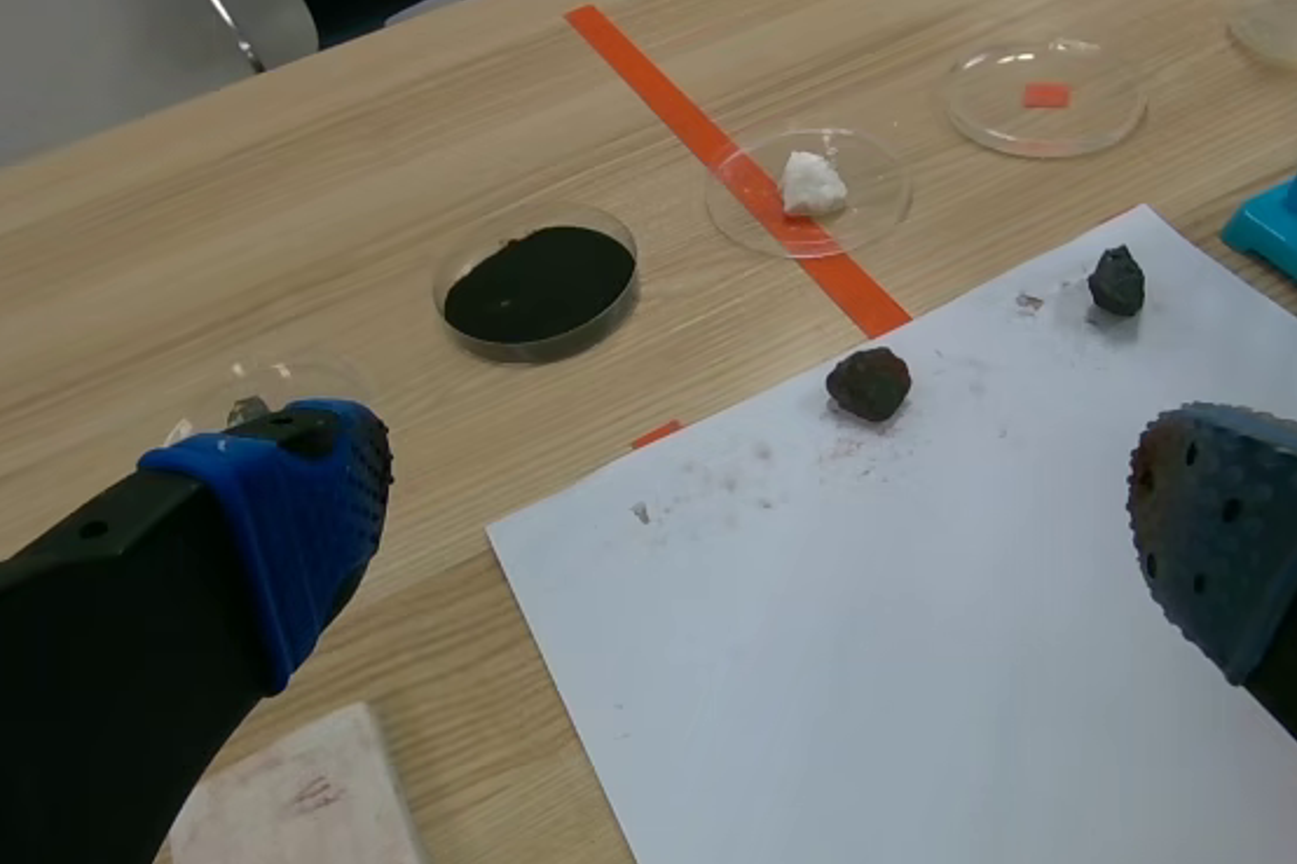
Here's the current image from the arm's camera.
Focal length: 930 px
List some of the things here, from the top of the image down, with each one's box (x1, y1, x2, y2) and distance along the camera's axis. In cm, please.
orange tape strip: [567, 7, 911, 340]; 37.7 cm
petri dish: [943, 40, 1147, 159]; 43.8 cm
small red square: [1023, 82, 1072, 108]; 44.2 cm
petri dish: [705, 129, 911, 260]; 42.6 cm
white rock: [782, 152, 847, 218]; 40.1 cm
petri dish: [433, 204, 639, 365]; 39.9 cm
black powder: [445, 225, 637, 344]; 39.9 cm
black rock: [1086, 246, 1145, 316]; 34.0 cm
black rock: [826, 349, 911, 424]; 32.7 cm
petri dish: [164, 351, 372, 447]; 38.6 cm

